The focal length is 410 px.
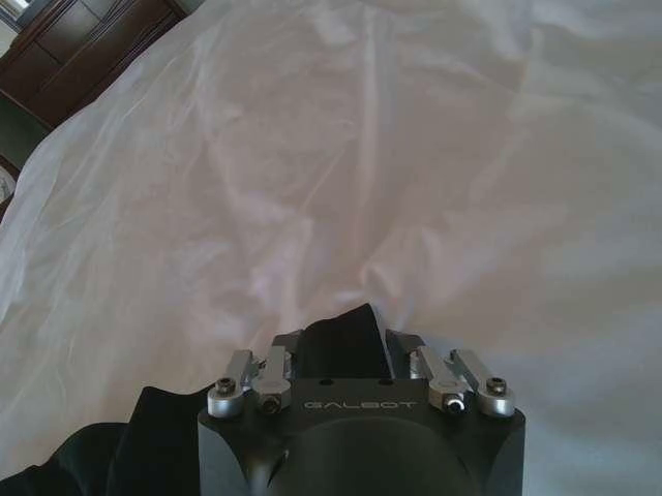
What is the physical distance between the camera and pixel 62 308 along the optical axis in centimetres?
47.6

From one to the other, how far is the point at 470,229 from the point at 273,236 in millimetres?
173

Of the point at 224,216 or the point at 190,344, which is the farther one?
the point at 224,216

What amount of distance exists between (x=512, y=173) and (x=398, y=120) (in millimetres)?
130

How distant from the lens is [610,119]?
212 millimetres

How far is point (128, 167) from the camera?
0.636 meters

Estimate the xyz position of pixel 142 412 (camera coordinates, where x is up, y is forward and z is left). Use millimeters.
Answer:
(-116, 286, 131)

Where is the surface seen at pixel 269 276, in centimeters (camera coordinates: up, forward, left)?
(-2.1, 32.2, 4.5)

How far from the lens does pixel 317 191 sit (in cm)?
34.5

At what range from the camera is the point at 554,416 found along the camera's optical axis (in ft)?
0.516

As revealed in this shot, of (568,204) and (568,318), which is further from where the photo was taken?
(568,204)

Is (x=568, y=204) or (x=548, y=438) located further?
(x=568, y=204)

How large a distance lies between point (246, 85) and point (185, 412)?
0.427 m

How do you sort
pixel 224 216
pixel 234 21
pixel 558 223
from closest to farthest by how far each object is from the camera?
pixel 558 223
pixel 224 216
pixel 234 21

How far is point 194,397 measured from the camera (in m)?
0.281

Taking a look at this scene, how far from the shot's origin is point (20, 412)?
394 mm

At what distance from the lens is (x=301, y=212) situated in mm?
341

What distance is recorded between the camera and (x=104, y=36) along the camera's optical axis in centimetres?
233.1

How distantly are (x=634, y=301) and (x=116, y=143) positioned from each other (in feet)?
2.687

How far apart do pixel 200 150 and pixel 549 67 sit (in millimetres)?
395

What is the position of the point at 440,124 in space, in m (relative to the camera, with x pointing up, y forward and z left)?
(0.095, 0.306, -0.086)

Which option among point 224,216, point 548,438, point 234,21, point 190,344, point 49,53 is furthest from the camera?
point 49,53
